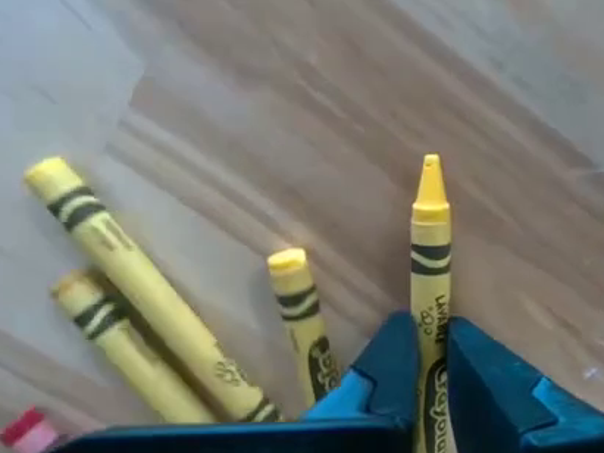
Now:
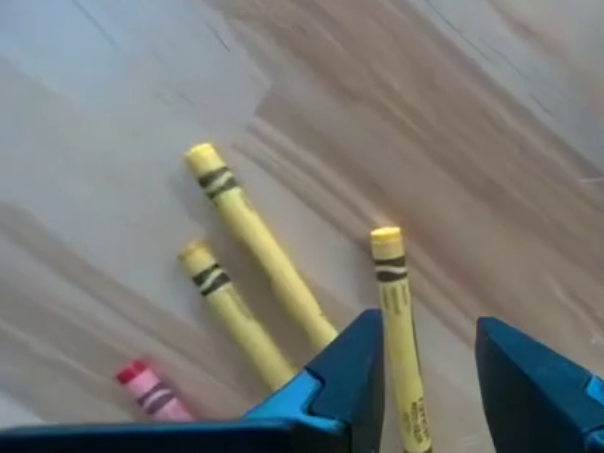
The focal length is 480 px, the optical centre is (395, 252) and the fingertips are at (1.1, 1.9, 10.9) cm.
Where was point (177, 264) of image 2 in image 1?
[52, 303]
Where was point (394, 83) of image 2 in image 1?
[309, 56]
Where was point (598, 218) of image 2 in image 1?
[588, 221]
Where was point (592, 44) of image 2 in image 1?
out of view
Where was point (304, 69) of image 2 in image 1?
[184, 48]
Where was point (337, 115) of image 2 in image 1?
[233, 102]
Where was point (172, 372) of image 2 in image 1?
[69, 428]
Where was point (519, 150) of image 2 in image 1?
[476, 139]
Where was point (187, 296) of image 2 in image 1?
[73, 339]
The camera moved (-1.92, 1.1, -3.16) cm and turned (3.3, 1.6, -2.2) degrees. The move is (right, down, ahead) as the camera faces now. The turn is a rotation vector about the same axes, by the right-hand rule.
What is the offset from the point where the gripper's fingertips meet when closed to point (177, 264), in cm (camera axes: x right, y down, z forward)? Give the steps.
Same point in image 1: (52, 303)
Lens distortion: small
Without the rotation = (52, 303) rotated by (-3.3, -1.6, 2.2) degrees = (26, 319)
Parallax in x = 26 − 177 = -151 px
Pixels from centre = 26 − 395 = -369 px
Depth = (focal length × move right − pixels from centre × move ahead) / parallax = (480 × (-1.92) − (-369) × (-3.16)) / (-151) = (-921.6 − 1166.04) / (-151) = -2087.64 / (-151) = 13.8 cm
Right of the camera = (x − centre x) × depth / focal length = (177 − 395) × 13.8 / 480 = -6.3 cm
Down from the camera = (y − centre y) × depth / focal length = (264 − 252) × 13.8 / 480 = 0.3 cm
Offset = (right, down, depth) − fingertips = (-6.3, 0.3, 13.8) − (1.1, 1.9, 10.9) = (-7.4, -1.6, 2.9) cm
Is that point where the fingertips would close? no
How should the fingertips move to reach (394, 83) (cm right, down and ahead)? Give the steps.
Same point in image 1: (309, 56)
Lens distortion: small
Without the rotation = (309, 56) rotated by (-3.3, -1.6, 2.2) degrees = (304, 83)
Parallax in x = 304 − 394 = -90 px
Pixels from centre = 304 − 395 = -91 px
Depth = (focal length × move right − pixels from centre × move ahead) / parallax = (480 × (-1.92) − (-91) × (-3.16)) / (-90) = (-921.6 − 287.56) / (-90) = -1209.16 / (-90) = 13.4 cm
Right of the camera = (x − centre x) × depth / focal length = (394 − 395) × 13.4 / 480 = 0.0 cm
Down from the camera = (y − centre y) × depth / focal length = (83 − 252) × 13.4 / 480 = -4.7 cm
Offset = (right, down, depth) − fingertips = (0.0, -4.7, 13.4) − (1.1, 1.9, 10.9) = (-1.1, -6.6, 2.5) cm
Is that point where the fingertips would close? no
